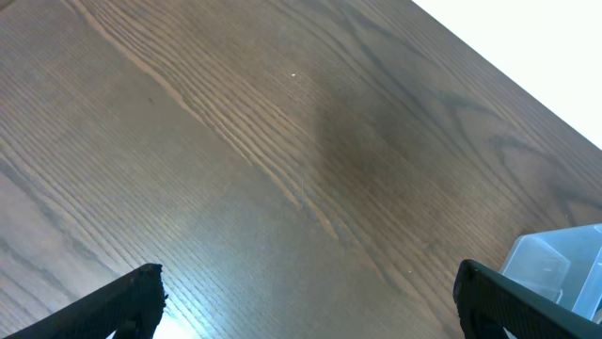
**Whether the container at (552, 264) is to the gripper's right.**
yes

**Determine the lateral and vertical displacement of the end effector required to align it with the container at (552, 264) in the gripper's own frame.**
right by 324 mm / down by 210 mm

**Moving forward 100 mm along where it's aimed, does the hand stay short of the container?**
yes

